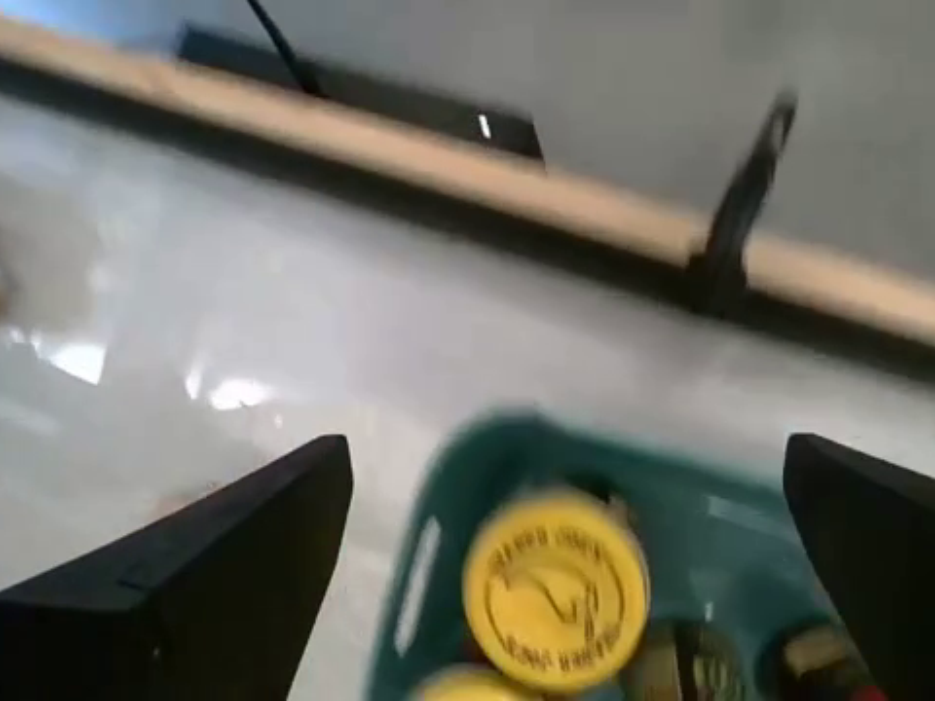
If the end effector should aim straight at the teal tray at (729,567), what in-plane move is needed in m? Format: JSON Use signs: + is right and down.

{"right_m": 0.081, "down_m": 0.122}

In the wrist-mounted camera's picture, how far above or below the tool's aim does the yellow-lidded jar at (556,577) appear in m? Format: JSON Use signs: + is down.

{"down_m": 0.061}

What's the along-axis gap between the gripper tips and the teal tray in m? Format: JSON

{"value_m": 0.120}

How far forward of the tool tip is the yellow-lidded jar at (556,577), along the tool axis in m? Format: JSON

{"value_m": 0.042}

